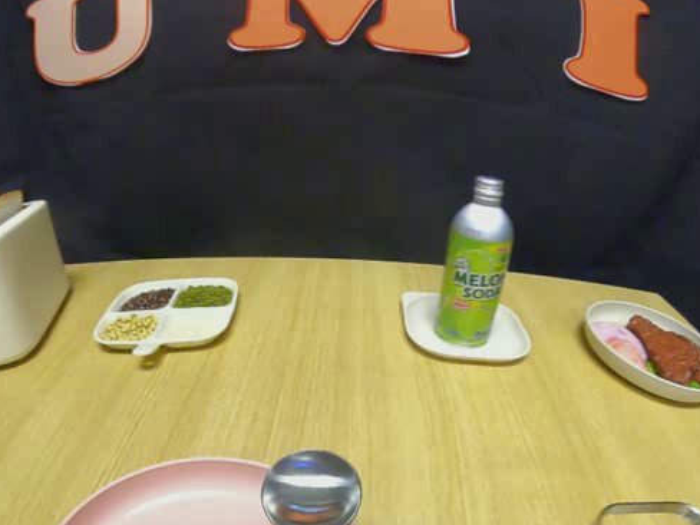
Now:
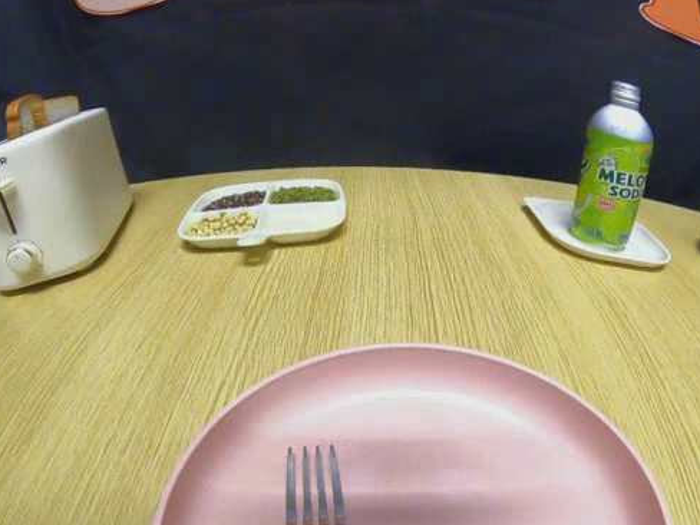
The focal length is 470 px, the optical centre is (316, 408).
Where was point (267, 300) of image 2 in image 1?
[149, 404]
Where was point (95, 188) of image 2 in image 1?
[30, 291]
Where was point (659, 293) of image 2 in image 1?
[501, 390]
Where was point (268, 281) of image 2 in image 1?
[155, 386]
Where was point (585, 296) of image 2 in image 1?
[420, 399]
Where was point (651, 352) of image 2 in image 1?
[463, 452]
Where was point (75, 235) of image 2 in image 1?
[13, 332]
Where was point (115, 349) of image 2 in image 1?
[34, 438]
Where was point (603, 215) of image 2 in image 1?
[459, 315]
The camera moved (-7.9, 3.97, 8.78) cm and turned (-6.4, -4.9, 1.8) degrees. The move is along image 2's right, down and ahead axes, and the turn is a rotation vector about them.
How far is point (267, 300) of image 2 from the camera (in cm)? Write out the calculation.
Same point in image 1: (149, 404)
Lens distortion: too large to triangulate
Depth by eye ≈ 31.3 cm
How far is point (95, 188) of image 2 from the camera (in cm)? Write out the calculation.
Same point in image 1: (30, 291)
Lens distortion: too large to triangulate
Depth by eye ≈ 35.1 cm
